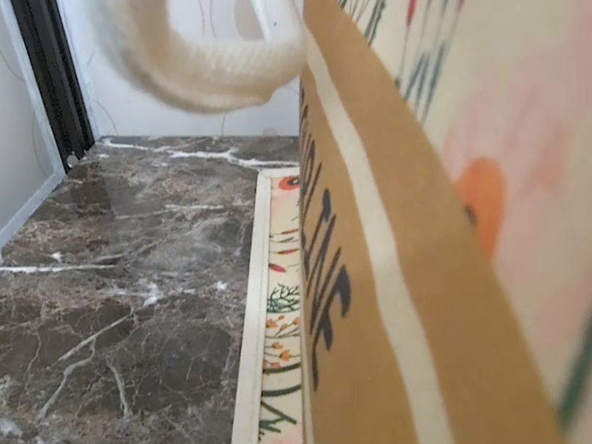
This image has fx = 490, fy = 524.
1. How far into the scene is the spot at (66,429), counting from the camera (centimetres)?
That's 22.6 cm.
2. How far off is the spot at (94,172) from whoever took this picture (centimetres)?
The depth is 42.3 cm.
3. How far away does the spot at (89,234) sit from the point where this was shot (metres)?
Roughly 0.350 m.
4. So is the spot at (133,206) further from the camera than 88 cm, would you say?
No.
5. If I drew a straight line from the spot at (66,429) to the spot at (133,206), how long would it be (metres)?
It's about 0.186 m.
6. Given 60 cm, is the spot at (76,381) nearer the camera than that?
Yes.
